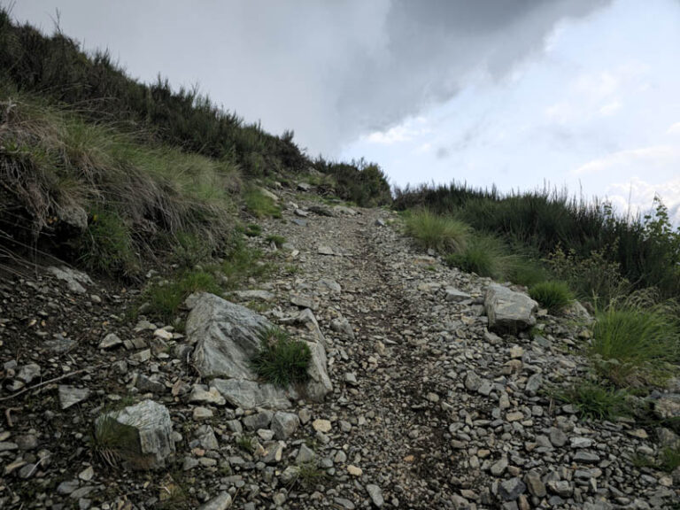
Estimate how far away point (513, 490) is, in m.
2.322
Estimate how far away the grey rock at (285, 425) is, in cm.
271.1
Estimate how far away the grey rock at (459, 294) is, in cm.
510.2
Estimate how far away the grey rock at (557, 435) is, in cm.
262.7
